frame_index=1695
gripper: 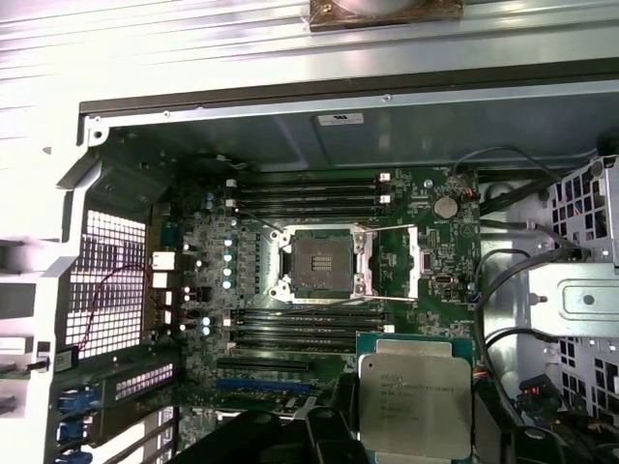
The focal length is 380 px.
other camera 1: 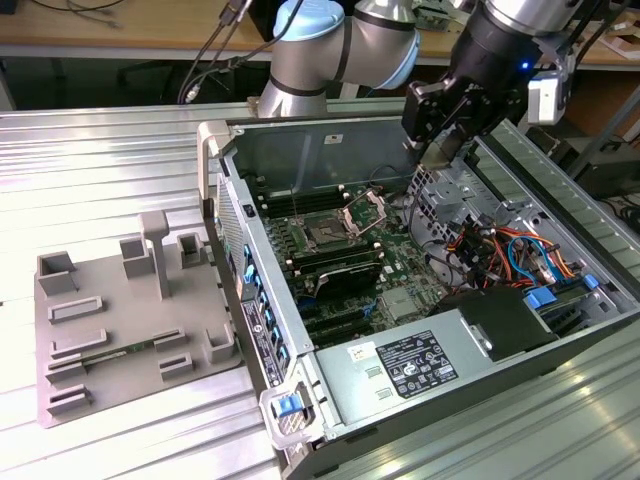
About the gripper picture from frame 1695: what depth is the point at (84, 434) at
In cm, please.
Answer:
26.1
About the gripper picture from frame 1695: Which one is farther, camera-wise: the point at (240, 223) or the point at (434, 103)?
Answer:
point at (240, 223)
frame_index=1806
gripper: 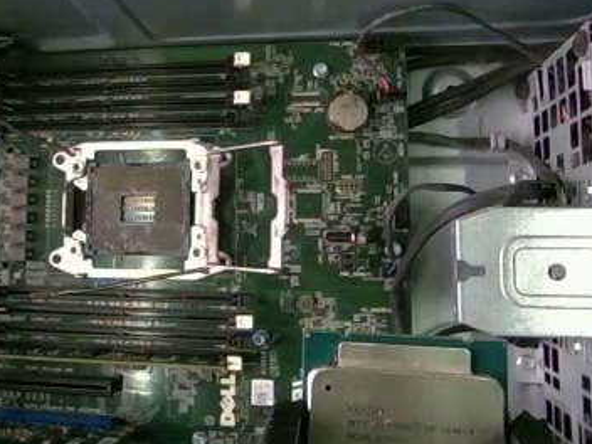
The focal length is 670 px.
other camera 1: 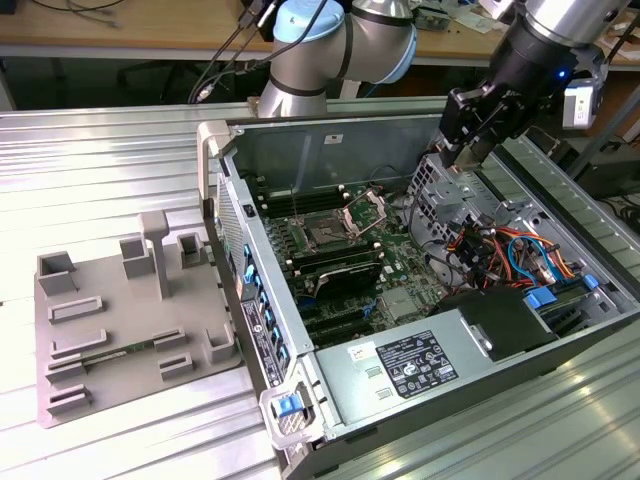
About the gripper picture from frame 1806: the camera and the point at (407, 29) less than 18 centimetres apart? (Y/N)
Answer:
N
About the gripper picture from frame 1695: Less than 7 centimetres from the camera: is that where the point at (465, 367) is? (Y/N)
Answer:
N
